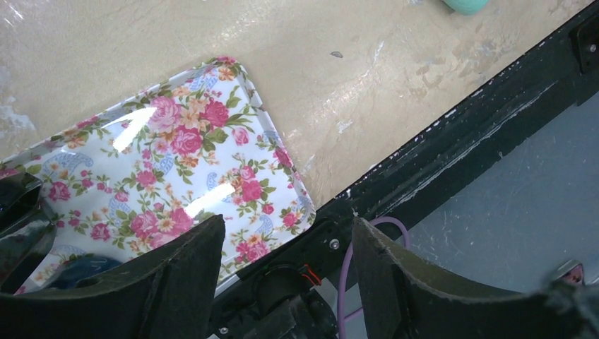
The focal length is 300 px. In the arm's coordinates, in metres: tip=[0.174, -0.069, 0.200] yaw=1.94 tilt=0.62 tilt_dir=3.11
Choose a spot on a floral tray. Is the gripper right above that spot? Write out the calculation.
Floral tray: at (175, 159)
Where the gripper would land: (247, 147)
Gap right in the image ≈ -0.072 m
Gap up in the image ≈ -0.009 m
Image right, in the arm's axes = (cos(yaw), sin(yaw)) = (cos(1.94), sin(1.94)) = (-0.361, 0.933)
Image up, in the arm's axes = (-sin(yaw), cos(yaw)) = (-0.933, -0.361)
Move = gap right × image right + gap up × image up = -0.072 × (-0.361, 0.933) + (-0.009) × (-0.933, -0.361) = (0.034, -0.064) m
New position = tip + move = (0.174, -0.069) + (0.034, -0.064) = (0.208, -0.133) m
Length of the move = √(0.034² + (-0.064)²) = 0.072 m
Lined up (within 0.02 m)? 0.072 ≥ 0.02, so no
